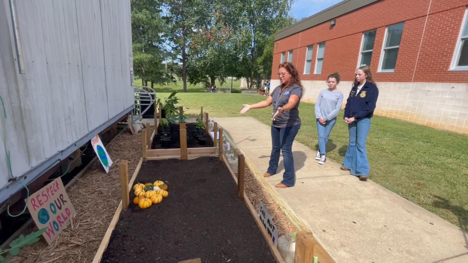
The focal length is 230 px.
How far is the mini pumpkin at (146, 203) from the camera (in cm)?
247.3
